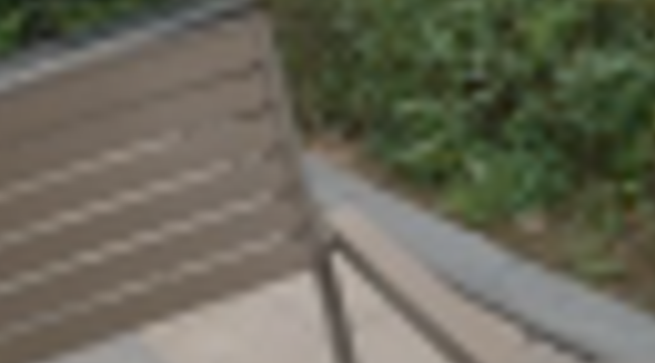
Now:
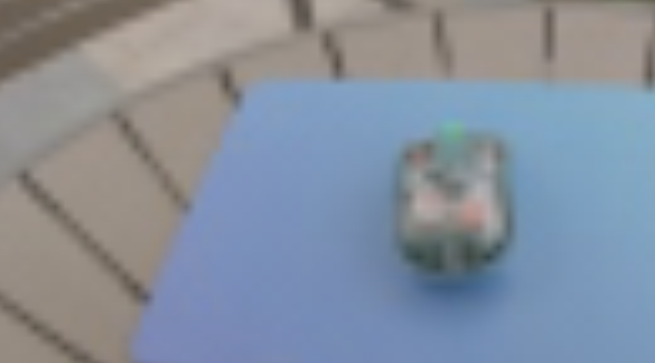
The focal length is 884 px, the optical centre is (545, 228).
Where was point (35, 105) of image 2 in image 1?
out of view
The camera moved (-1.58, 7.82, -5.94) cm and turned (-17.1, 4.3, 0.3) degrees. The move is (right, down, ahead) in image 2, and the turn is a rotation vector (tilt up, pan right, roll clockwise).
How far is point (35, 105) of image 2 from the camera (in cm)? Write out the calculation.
Same point in image 1: out of view, so can't triangulate
Depth by eye: about 176.1 cm
